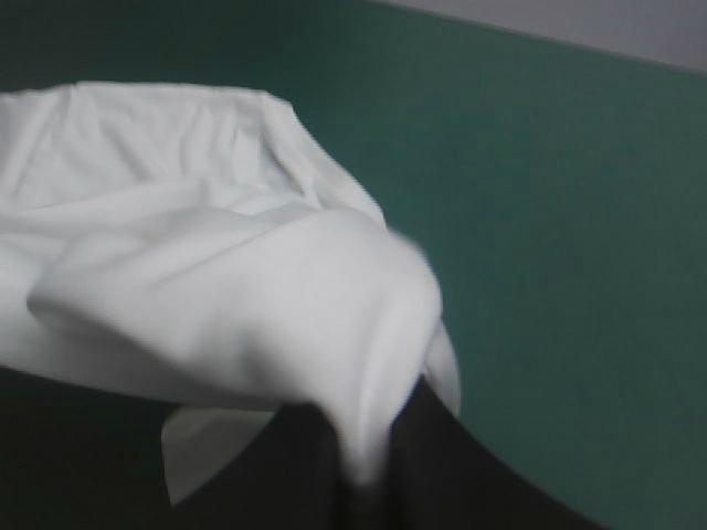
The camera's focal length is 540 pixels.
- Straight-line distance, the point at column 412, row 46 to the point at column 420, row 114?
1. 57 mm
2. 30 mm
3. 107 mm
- 3. 107 mm
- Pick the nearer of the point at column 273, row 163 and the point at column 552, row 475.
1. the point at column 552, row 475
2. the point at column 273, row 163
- 1. the point at column 552, row 475
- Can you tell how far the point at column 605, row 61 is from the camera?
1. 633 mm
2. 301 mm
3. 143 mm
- 1. 633 mm
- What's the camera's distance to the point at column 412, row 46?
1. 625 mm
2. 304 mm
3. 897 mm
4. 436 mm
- 1. 625 mm
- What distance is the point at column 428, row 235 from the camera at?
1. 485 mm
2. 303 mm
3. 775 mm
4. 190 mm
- 1. 485 mm
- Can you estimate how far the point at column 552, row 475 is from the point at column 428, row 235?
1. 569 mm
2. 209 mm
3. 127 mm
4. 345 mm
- 2. 209 mm
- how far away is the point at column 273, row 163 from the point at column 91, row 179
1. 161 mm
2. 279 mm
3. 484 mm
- 1. 161 mm
